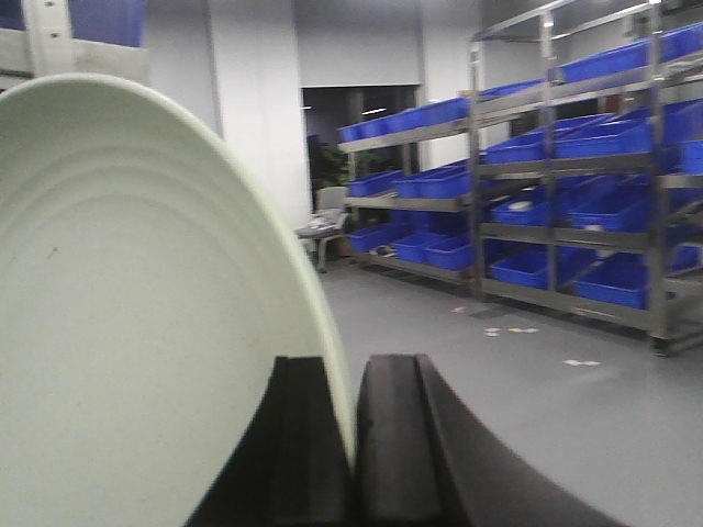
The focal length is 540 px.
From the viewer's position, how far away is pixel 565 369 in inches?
98.58

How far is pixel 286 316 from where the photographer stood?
13.5 centimetres

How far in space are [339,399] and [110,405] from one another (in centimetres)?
10.2

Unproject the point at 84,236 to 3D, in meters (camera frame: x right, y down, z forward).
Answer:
(-0.079, -0.003, 0.162)

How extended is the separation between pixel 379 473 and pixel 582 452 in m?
1.967

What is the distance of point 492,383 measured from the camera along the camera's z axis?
8.275 ft

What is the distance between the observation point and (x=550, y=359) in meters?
2.674

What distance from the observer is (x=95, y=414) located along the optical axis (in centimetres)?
16.7

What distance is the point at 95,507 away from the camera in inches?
6.47

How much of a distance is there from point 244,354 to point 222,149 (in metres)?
0.056

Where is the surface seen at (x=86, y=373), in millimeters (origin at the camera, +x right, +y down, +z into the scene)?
(-81, 39, 167)

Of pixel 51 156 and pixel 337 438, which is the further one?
pixel 51 156

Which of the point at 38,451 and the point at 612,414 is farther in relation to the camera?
the point at 612,414

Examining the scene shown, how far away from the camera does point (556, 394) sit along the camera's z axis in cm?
222.2

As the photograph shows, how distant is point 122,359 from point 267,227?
7.0 cm

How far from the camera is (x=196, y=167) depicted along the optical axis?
0.142 meters

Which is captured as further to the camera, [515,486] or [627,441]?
[627,441]

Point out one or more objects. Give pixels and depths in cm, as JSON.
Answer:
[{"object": "green plate", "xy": [133, 309], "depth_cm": 15.9}]
